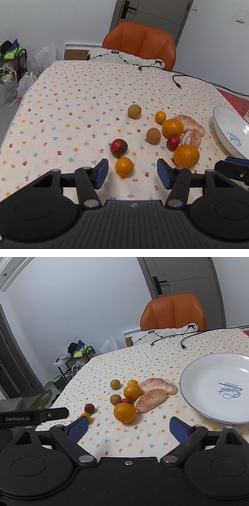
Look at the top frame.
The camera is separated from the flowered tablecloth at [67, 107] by 10.4 in.
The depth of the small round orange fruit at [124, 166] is 7.0 in.
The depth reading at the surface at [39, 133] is 8.0 in.
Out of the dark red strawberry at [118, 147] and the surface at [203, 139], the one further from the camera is the surface at [203, 139].
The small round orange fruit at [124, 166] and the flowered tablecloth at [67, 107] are 6.5 in apart.
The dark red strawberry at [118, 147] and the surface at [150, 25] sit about 67.6 in from each other.
